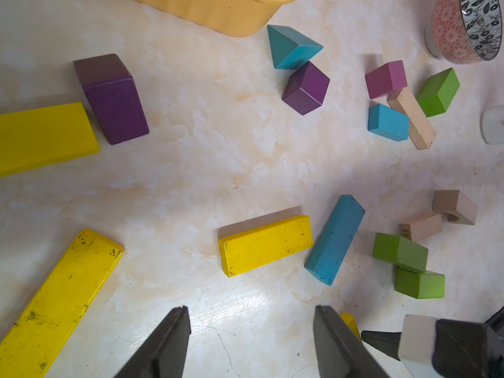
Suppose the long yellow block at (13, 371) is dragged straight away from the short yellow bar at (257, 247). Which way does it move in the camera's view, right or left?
left
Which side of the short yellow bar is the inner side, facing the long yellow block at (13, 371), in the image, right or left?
left
